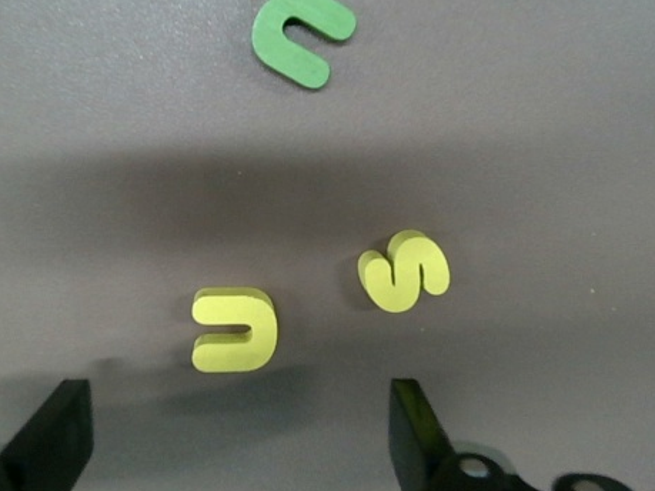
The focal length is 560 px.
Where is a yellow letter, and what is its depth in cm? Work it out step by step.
Pixel: (234, 351)
Endpoints: (234, 287), (234, 371)
Size in pixels = 371 - 287 = 84 px
Actual size ≈ 2.4 cm
Depth = focal length × actual size / size in pixels = 560 × 2.4 / 84 = 16.0 cm
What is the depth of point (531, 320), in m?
0.175
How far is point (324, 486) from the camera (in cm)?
17.7
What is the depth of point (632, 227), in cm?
17.3
